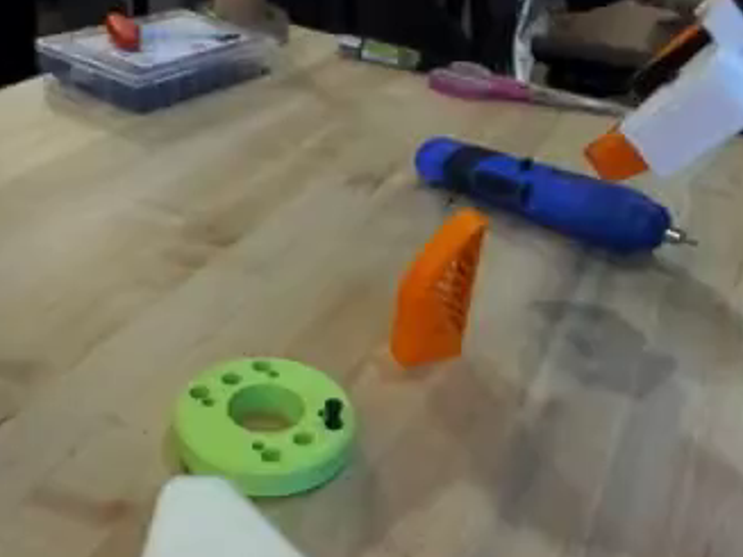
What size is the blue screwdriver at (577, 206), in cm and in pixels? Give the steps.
Actual size ≈ 22.8 cm
Edge pixels: (417, 153), (686, 242)
Size in the image = √((686 − 417)² + (242 − 153)²) = 283 px
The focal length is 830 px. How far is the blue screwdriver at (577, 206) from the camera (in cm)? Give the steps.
Distance from the camera = focal length × actual size / size in the image = 830 × 22.8 / 283 = 66.9 cm
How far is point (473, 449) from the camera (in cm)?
43.3
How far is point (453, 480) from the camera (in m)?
0.412
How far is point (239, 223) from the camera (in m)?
0.599
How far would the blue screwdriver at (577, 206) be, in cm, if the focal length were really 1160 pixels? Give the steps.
Distance from the camera = focal length × actual size / size in the image = 1160 × 22.8 / 283 = 93.5 cm
